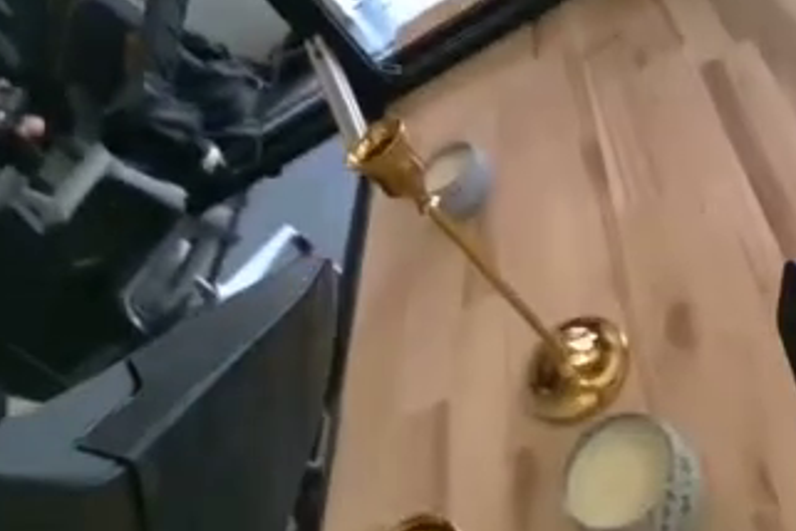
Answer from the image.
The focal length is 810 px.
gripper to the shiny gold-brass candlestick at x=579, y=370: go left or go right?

Looks like right.

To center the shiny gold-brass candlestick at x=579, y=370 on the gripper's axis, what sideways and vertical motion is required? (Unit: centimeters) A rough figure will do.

The gripper should go 4 cm right and 22 cm down.

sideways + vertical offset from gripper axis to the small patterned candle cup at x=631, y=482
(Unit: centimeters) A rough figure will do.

The in-plane displacement from the gripper axis to the small patterned candle cup at x=631, y=482 amounts to 5 cm right and 21 cm down.

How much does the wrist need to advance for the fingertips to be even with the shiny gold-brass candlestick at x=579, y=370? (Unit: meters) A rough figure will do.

It's 0.29 m.

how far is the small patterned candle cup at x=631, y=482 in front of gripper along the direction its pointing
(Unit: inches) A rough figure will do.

About 8 in.

